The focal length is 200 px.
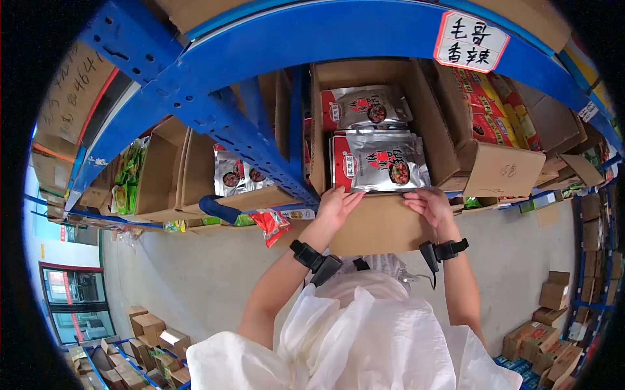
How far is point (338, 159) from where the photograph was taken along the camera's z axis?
48.9 centimetres

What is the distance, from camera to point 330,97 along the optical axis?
54.8cm

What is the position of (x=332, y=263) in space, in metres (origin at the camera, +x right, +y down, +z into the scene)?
(0.015, 0.106, 0.361)

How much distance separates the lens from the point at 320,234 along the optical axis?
367 millimetres

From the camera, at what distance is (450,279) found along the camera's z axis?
326 millimetres

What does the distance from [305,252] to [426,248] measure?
25.8cm

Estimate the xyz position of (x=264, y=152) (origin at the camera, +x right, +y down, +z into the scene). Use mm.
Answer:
(-88, -80, 276)

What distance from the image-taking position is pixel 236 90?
16.8cm

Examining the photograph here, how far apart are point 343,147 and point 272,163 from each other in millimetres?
237

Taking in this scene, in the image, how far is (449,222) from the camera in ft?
1.143

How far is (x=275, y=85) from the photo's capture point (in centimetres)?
51.0

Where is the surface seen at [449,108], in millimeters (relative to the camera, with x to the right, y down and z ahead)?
(275, -218, 338)

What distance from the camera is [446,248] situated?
0.340 meters

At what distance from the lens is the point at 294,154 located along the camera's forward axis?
19.22 inches
